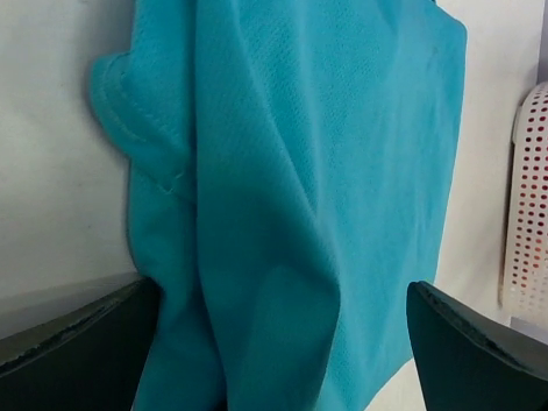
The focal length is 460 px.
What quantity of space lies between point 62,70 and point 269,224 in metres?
0.068

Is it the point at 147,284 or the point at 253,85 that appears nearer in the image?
the point at 253,85

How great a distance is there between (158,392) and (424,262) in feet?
0.591

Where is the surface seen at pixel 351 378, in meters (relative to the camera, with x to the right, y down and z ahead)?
(0.032, 0.072, 0.185)

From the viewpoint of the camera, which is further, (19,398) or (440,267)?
(440,267)

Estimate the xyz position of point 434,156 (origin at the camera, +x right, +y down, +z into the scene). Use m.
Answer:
(0.090, -0.027, 0.254)

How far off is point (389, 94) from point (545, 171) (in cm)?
40.7

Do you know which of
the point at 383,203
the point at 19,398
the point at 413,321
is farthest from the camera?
the point at 383,203

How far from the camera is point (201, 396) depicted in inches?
5.93

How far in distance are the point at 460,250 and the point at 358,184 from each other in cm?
29.1

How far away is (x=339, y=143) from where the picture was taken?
171 millimetres

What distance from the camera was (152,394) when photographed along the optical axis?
151mm

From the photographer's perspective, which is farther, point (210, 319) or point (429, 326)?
point (210, 319)

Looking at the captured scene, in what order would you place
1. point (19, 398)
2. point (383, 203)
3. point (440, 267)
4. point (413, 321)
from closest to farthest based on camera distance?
point (19, 398) → point (413, 321) → point (383, 203) → point (440, 267)

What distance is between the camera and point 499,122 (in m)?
0.481

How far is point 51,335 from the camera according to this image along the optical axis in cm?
9.5

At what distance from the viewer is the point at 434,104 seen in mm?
245

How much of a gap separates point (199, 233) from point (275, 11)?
0.067 meters

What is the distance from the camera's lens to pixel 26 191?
120 mm

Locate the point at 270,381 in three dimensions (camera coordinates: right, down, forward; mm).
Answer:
(-1, 53, 136)

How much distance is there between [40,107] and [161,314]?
7.1 centimetres

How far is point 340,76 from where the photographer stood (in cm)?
16.6

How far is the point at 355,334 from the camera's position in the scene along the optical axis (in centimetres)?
18.9
